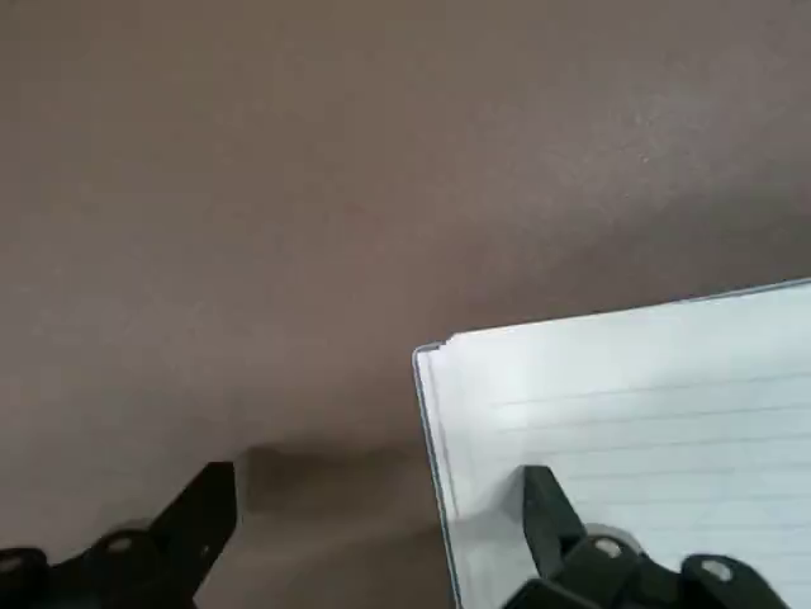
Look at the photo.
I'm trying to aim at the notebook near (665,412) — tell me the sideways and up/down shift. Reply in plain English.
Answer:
In the plane at right angles to the fingers, the tool must move to align with the notebook near (665,412) by 0.082 m to the right and 0.024 m up.
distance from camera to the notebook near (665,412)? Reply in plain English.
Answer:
Seen from the camera, the notebook near (665,412) lies at a depth of 0.140 m.
